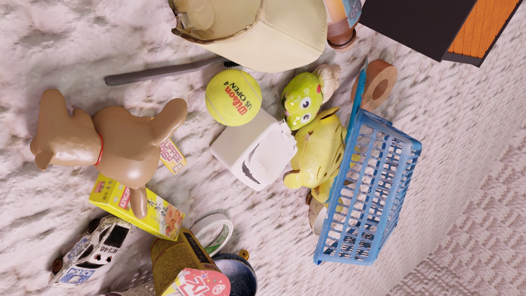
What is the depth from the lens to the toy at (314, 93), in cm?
55.8
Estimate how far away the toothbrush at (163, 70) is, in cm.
40.0
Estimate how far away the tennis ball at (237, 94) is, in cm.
43.5
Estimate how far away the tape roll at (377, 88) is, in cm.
68.6
